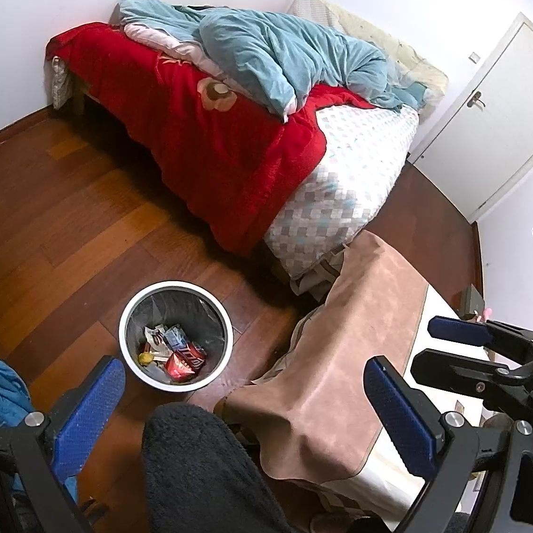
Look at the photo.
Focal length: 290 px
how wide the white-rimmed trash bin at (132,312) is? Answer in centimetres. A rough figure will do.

26 cm

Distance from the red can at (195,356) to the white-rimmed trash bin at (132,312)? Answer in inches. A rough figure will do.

8 in

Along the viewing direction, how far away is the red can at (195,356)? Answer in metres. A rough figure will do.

0.72 m

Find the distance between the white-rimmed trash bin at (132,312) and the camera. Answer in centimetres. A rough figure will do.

60 cm

